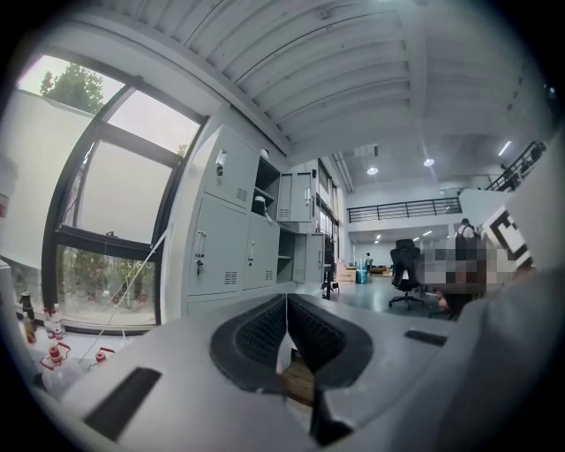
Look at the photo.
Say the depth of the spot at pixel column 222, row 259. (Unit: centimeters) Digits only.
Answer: 59.2
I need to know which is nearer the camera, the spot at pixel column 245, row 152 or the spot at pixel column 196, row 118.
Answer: spot at pixel column 245, row 152
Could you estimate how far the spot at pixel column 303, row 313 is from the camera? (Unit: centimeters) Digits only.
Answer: 8.5
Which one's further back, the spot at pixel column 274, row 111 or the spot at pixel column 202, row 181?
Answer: spot at pixel column 274, row 111
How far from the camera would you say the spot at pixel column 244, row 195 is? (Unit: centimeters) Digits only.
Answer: 73.8
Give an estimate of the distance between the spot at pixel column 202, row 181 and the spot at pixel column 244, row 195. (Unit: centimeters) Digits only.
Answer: 25.2
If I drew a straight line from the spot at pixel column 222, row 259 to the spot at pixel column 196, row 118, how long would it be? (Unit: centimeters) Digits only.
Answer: 163.0
